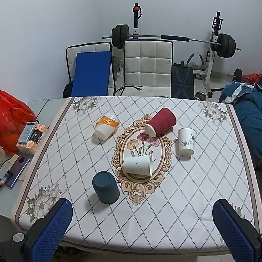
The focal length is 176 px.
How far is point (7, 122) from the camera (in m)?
0.589
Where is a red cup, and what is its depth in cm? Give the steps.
Pixel: (161, 125)
Opposite edges: (148, 135), (173, 113)
Size in pixels = √((173 − 148)² + (135 − 113)²) = 33 px
True size ≈ 12.9 cm
Depth = focal length × true size ÷ size in pixels = 176 × 12.9 ÷ 33 = 68.8 cm
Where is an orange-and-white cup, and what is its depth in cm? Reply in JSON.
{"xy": [107, 127], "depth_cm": 64.7}
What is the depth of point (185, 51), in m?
2.094
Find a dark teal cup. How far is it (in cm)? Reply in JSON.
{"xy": [105, 188], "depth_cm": 45.2}
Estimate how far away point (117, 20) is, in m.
1.782
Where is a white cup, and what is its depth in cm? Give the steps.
Pixel: (186, 141)
Opposite edges: (187, 127), (187, 156)
Size in pixels = 156 − 127 = 29 px
True size ≈ 10.5 cm
Depth = focal length × true size ÷ size in pixels = 176 × 10.5 ÷ 29 = 63.7 cm
